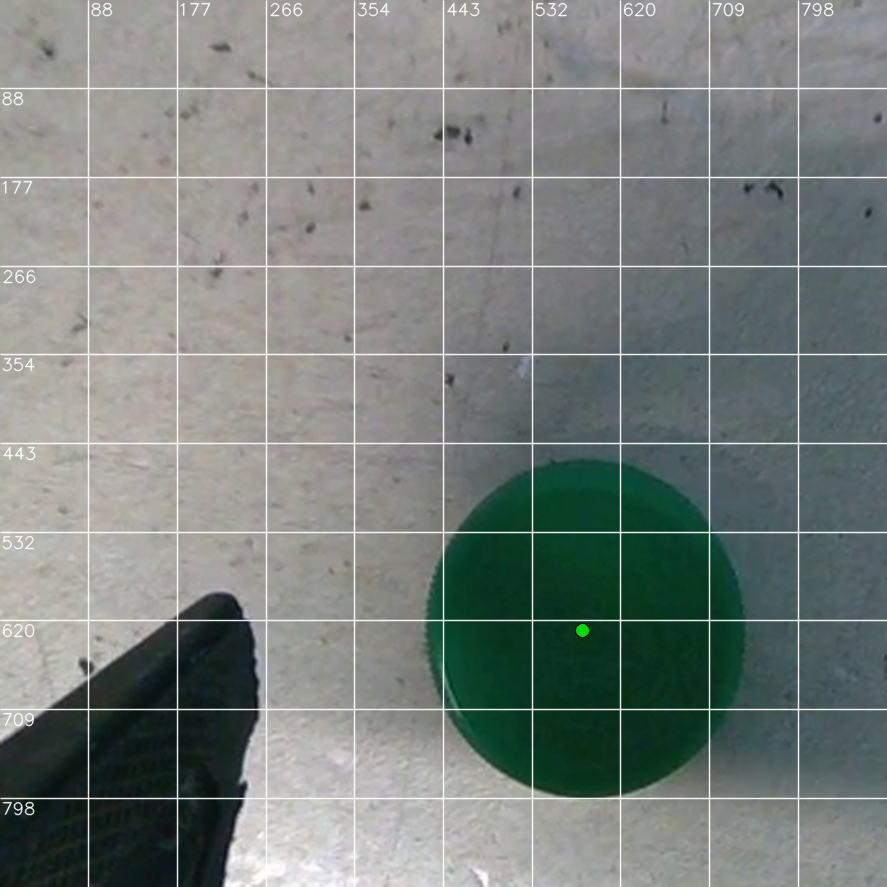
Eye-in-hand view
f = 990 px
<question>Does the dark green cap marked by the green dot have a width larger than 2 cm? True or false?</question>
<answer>True.</answer>
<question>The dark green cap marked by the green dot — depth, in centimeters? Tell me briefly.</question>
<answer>The depth is 11.7 cm.</answer>
